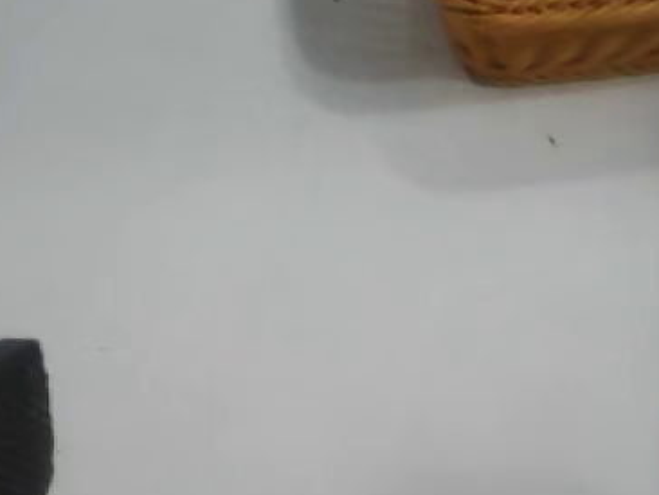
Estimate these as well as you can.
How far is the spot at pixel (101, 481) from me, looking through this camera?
About 33.7 cm.
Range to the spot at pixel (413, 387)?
About 35.1 cm.
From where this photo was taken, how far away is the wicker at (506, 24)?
About 36.2 cm.
